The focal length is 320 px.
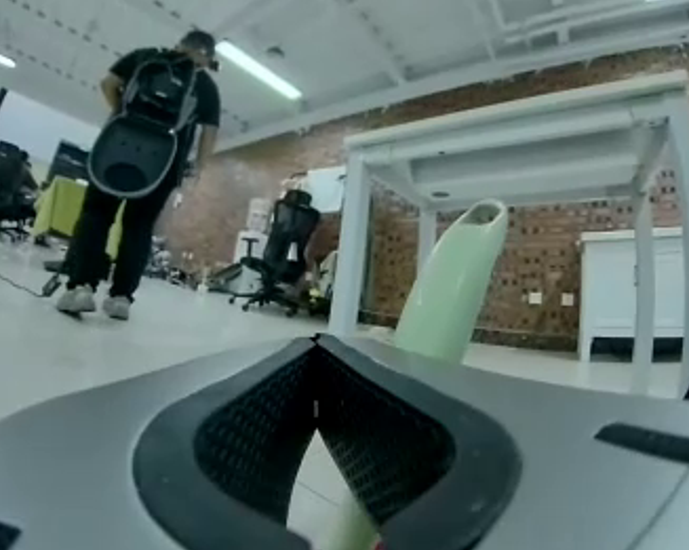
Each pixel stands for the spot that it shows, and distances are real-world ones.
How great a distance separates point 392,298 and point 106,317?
7.677 ft

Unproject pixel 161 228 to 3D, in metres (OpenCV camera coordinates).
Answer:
(-3.542, -0.754, 5.587)

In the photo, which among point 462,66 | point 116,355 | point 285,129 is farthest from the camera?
point 285,129

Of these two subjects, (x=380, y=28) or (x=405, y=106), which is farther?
(x=405, y=106)

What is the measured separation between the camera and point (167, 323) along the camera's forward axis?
1.567 meters

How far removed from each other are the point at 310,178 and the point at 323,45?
58.77 inches

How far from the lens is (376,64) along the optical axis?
307.5 centimetres

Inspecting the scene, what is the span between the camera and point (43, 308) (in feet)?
3.536

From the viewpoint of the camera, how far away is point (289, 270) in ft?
8.946

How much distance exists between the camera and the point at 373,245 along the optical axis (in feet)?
10.608

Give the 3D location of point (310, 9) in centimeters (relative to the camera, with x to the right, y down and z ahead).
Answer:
(-26.6, -245.1, 229.2)

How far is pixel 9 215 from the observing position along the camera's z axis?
2.608 metres

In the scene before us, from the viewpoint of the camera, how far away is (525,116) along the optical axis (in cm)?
57.1

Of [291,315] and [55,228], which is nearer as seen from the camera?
[55,228]

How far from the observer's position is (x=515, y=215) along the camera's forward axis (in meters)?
2.549

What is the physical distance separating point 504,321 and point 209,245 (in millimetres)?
4003

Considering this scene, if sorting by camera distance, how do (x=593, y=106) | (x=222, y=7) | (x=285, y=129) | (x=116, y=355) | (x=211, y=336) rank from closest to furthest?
(x=593, y=106), (x=116, y=355), (x=211, y=336), (x=222, y=7), (x=285, y=129)

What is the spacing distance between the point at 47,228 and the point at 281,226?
6.063 ft

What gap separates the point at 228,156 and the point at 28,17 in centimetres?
364.8

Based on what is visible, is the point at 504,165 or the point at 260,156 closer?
the point at 504,165

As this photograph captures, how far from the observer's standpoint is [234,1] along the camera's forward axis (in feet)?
7.147

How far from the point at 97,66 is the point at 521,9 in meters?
5.422

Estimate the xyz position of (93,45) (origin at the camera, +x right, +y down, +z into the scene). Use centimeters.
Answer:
(-331.8, -282.5, 268.7)
